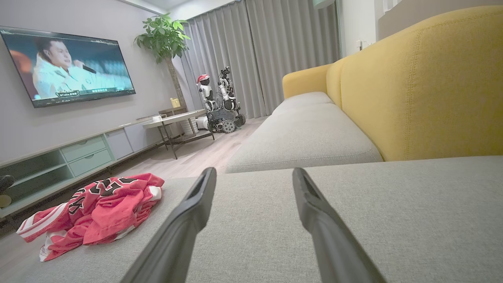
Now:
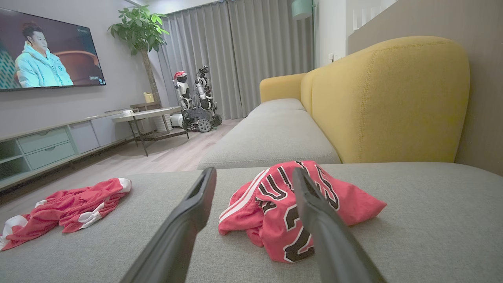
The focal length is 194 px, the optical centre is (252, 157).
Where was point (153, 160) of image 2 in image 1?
[182, 163]
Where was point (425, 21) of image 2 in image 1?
out of view
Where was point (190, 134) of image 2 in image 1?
[215, 135]
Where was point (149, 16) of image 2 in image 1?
[171, 24]
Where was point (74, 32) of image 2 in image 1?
[104, 46]
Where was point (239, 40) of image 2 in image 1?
[259, 37]
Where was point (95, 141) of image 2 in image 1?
[129, 147]
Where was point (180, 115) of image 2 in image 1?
[205, 118]
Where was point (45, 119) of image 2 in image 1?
[84, 129]
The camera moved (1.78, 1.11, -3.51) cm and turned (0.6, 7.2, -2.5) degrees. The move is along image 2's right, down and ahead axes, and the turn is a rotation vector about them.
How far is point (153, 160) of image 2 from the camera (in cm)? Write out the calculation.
Match in image 1: (182, 163)
Lens distortion: small
Without the rotation = (182, 163) rotated by (-0.6, -7.2, 2.5) degrees = (153, 162)
Parallax in y = 162 - 160 = 2 px, too small to triangulate
Depth by eye ≈ 196.3 cm
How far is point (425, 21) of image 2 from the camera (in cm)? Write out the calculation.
Match in image 1: out of view, so can't triangulate
Depth by eye ≈ 67.5 cm
